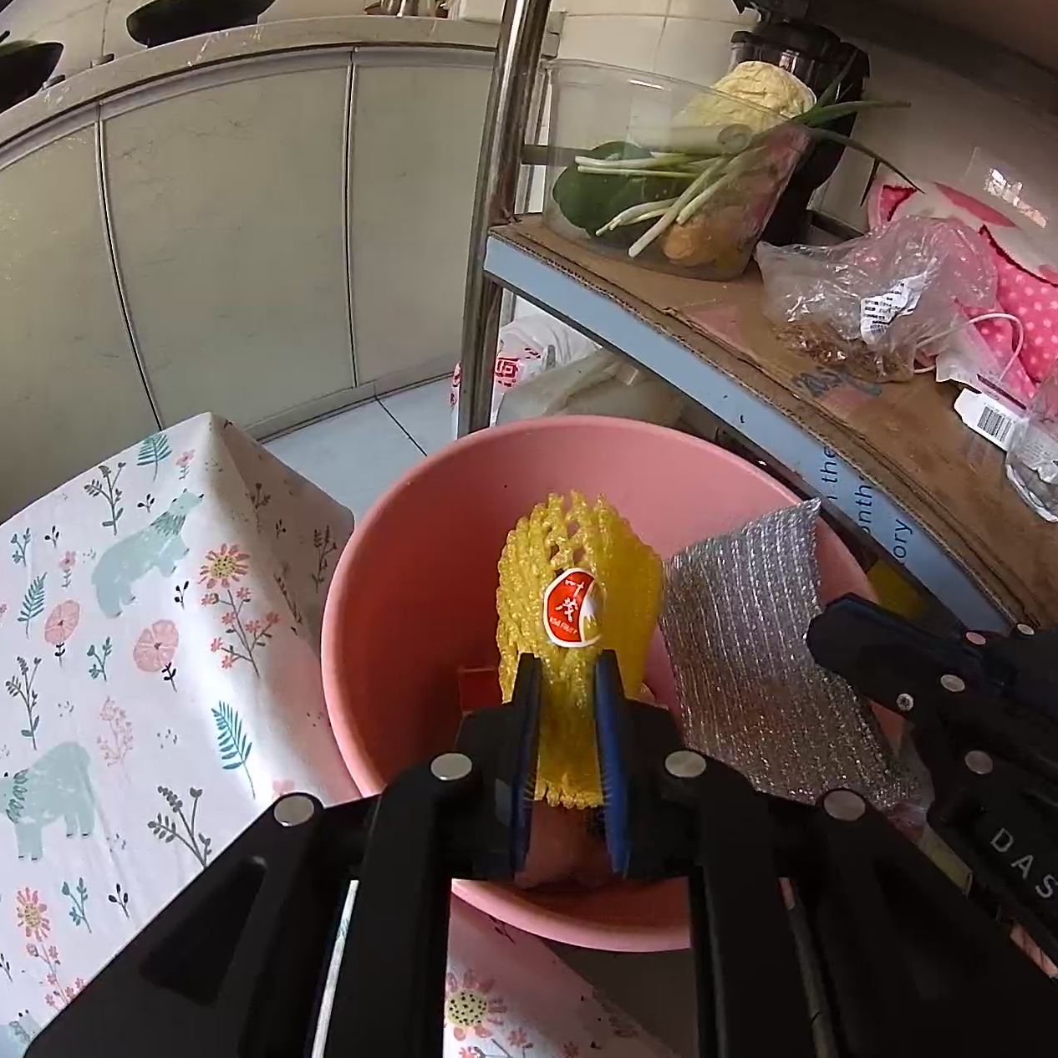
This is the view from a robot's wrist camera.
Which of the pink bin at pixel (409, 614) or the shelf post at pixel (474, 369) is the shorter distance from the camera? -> the pink bin
